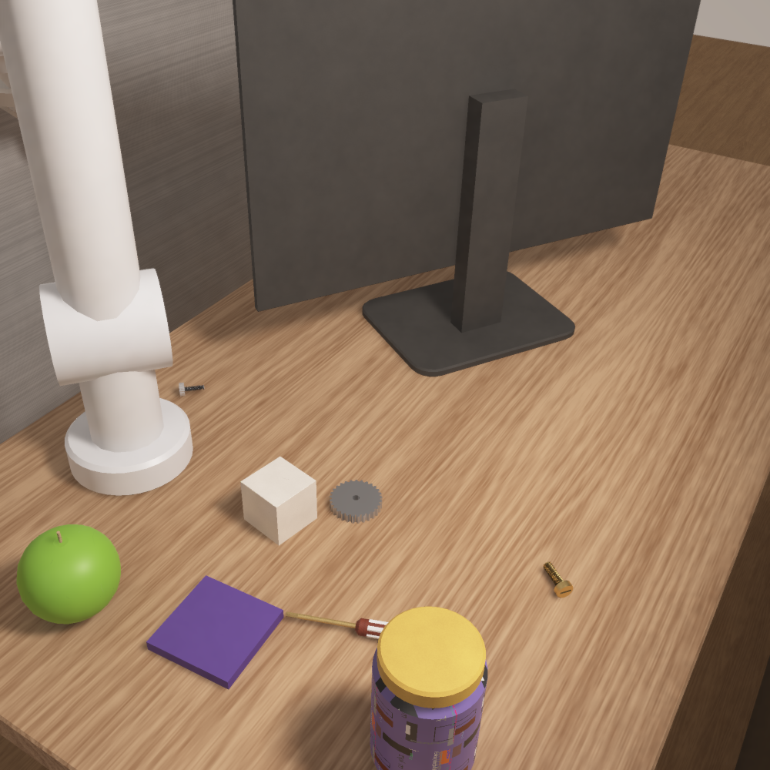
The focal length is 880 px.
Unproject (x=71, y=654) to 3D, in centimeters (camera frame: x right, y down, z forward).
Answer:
(-23.9, 20.5, 66.8)

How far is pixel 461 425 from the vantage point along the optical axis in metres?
0.903

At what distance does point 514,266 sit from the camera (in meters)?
1.182

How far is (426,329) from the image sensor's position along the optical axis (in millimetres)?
1030

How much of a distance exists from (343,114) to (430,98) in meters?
0.095

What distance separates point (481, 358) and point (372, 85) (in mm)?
322

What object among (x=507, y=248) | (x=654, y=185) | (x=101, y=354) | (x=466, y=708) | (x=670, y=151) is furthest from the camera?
(x=670, y=151)

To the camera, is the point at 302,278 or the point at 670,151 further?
the point at 670,151

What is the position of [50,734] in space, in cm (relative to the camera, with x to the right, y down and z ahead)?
(-23.4, 24.5, 61.4)

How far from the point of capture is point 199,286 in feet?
4.849

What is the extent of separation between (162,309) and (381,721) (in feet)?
1.237

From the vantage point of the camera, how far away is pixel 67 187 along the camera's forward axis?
64.7 cm

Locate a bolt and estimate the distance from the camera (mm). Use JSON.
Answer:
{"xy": [189, 388], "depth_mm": 929}

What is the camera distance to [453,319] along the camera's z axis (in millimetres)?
1037

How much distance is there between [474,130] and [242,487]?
1.407 ft

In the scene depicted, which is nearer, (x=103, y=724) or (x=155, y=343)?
(x=103, y=724)

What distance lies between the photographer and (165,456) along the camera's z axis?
80.4cm

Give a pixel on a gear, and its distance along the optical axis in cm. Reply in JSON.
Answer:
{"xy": [356, 501], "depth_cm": 79.7}

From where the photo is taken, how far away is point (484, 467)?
852 millimetres
